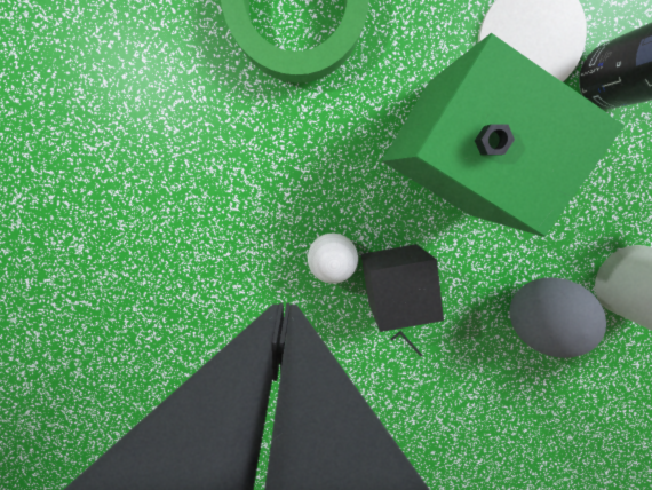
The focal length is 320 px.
Of the ball at column 332, row 258 and the box at column 535, row 124, which has the smaller depth? -> the box
The nut at column 502, row 140 — depth? -> 18.1 cm
Which one is closer up, the hex key at column 407, row 341 or the cube at column 403, row 287? -> the cube
